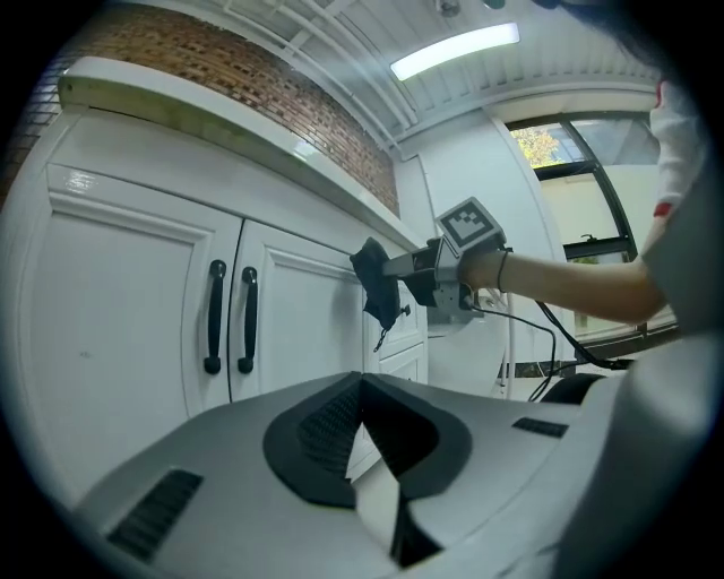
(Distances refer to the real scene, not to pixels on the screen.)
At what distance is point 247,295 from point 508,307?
3.387ft

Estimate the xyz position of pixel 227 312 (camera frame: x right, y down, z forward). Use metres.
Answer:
(-0.154, 0.030, 0.169)

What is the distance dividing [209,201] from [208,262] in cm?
7.7

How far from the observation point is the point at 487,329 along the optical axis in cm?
81.9

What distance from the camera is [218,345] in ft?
0.465

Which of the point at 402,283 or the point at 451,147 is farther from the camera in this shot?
the point at 451,147

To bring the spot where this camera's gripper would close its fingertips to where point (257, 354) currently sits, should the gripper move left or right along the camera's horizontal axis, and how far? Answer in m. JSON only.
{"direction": "left", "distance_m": 0.137}

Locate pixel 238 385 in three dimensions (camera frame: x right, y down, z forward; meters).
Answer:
(-0.146, 0.117, 0.162)

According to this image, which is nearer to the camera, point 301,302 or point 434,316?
point 301,302

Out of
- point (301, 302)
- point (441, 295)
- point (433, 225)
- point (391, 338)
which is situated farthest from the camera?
point (433, 225)

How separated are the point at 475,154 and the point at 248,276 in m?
2.276

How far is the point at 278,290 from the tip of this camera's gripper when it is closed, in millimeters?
174

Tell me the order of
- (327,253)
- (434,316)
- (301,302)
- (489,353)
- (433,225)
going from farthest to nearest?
(433,225) → (434,316) → (489,353) → (327,253) → (301,302)

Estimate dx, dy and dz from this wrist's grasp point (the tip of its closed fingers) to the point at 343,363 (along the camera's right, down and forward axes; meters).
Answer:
(-0.040, 0.089, 0.190)

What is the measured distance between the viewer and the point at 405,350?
490 mm

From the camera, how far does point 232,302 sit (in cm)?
17.4

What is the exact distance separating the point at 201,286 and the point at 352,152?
163.3cm

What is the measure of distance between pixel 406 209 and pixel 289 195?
5.930 ft

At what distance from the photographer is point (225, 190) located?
0.169 metres

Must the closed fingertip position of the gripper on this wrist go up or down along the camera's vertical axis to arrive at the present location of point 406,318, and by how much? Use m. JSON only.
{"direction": "down", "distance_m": 0.045}

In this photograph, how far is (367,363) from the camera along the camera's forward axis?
1.143 ft

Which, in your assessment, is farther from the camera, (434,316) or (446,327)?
(434,316)

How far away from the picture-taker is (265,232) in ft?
0.700

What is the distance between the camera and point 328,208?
31.0cm

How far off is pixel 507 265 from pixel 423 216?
67.03 inches

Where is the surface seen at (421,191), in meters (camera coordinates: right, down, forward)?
(0.677, -1.062, 1.693)

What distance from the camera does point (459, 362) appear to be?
811mm
